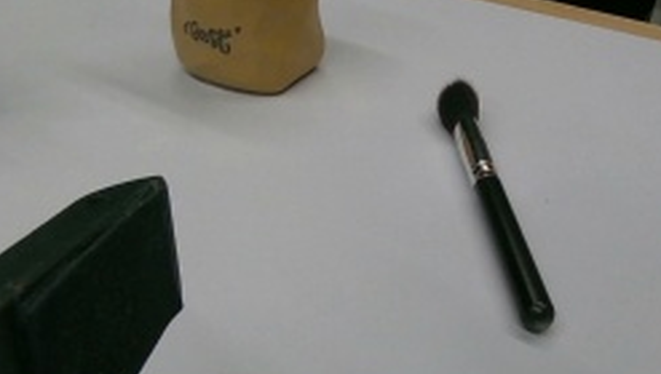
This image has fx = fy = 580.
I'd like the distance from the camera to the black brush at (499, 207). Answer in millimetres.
Looks like 221 mm.
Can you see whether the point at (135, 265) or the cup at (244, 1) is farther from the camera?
It would be the cup at (244, 1).
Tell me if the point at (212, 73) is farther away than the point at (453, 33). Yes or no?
no
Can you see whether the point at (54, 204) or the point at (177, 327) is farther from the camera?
I think the point at (54, 204).
